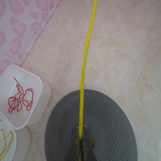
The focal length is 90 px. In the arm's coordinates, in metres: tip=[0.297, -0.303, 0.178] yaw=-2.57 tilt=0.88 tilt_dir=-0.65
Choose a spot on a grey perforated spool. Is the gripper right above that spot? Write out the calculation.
Grey perforated spool: pixel (107, 118)
Where the gripper would land: (98, 123)
Gap right in the image: about 0.020 m
Gap up in the image: about 0.009 m
Image right, in the arm's axes = (cos(yaw), sin(yaw)) = (cos(-2.57), sin(-2.57)) = (-0.841, -0.541)
Image up, in the arm's axes = (-sin(yaw), cos(yaw)) = (0.541, -0.841)
Move = gap right * image right + gap up * image up = 0.020 * (-0.841, -0.541) + 0.009 * (0.541, -0.841) = (-0.012, -0.018) m
Goal = tip + move = (0.297, -0.303) + (-0.012, -0.018) = (0.285, -0.321) m
Length of the move = sqrt((-0.012)^2 + (-0.018)^2) = 0.022 m
Lined up (within 0.02 m)? 0.022 >= 0.02, so no
